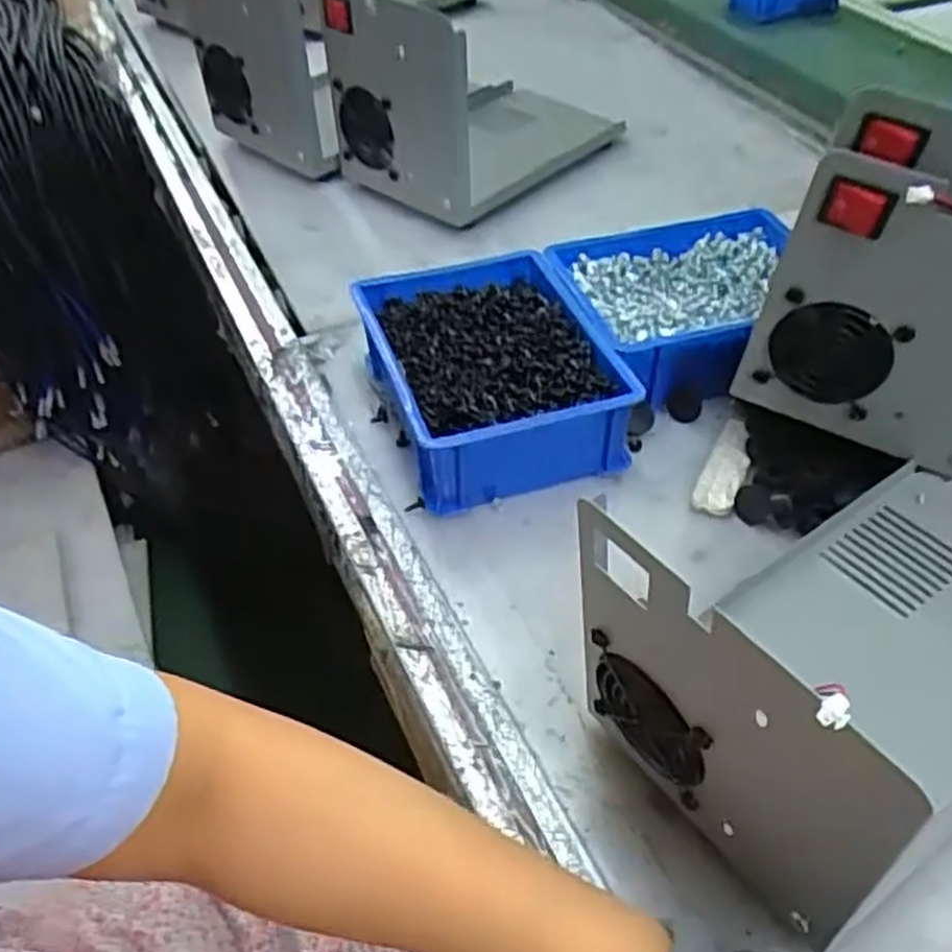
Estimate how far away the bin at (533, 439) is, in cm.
57.9
